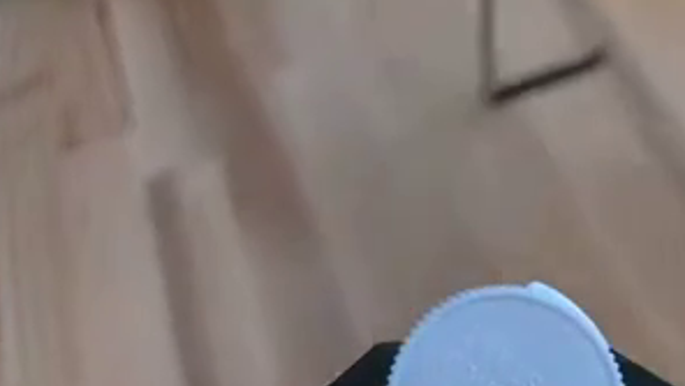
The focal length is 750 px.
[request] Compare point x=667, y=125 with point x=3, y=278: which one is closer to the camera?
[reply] Point x=667, y=125.
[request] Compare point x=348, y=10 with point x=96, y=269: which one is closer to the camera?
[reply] Point x=96, y=269.
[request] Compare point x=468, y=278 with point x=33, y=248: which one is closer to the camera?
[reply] Point x=468, y=278.
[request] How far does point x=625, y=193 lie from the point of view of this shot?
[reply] Around 382mm.
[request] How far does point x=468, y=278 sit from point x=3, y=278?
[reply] Around 251mm.
